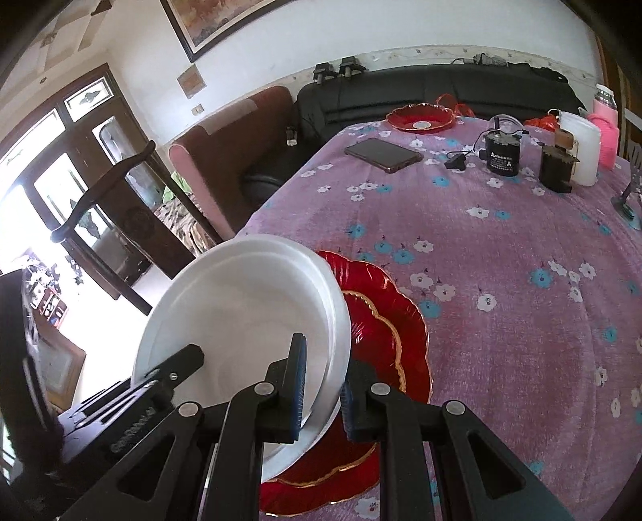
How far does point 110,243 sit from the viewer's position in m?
2.13

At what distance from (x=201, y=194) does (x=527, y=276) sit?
137.2 cm

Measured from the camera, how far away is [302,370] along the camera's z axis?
0.10 meters

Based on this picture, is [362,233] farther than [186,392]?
Yes

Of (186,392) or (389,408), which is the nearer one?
(389,408)

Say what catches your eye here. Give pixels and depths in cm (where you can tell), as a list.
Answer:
- white container (581, 148)
- dark phone (383, 153): 39.2 cm
- red gold-rimmed plate (385, 332): 15.9 cm
- black sofa (421, 91): 95.5 cm

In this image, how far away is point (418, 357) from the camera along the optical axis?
0.13 meters

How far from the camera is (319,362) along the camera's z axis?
14.4 cm

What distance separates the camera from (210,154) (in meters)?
1.05

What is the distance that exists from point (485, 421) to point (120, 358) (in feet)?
7.66

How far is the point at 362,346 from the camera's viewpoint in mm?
163

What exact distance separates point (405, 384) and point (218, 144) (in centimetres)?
133.3

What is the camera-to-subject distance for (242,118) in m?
1.15

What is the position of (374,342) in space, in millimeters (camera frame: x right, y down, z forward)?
(39, 45, 160)

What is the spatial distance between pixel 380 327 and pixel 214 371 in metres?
0.13

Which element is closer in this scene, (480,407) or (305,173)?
(480,407)

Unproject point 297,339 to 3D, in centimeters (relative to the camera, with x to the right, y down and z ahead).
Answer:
(-0.9, 3.0, 11.4)

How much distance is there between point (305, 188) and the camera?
38.6cm
